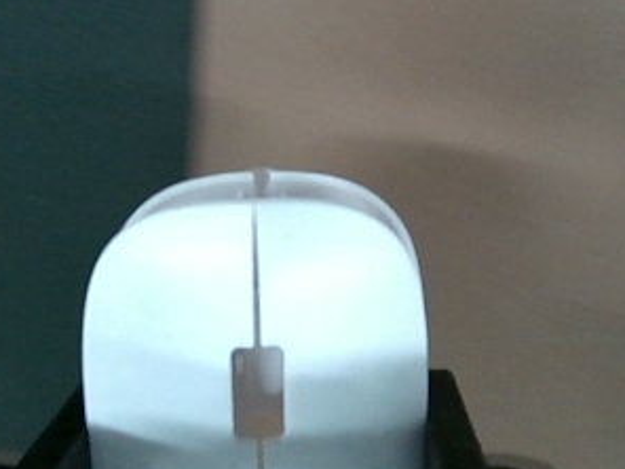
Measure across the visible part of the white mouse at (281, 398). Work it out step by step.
Actual span ≈ 5.9 cm
Edge pixels: (85, 398), (425, 398)
Span in the image = 425 - 85 = 340 px
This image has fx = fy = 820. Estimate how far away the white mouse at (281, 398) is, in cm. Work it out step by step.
Depth = focal length * actual span / span in the image = 820 * 5.9 / 340 = 14.2 cm
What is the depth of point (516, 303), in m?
0.203
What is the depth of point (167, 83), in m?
0.197
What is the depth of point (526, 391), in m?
0.208
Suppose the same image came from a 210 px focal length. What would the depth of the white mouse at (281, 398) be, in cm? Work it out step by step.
Depth = focal length * actual span / span in the image = 210 * 5.9 / 340 = 3.6 cm
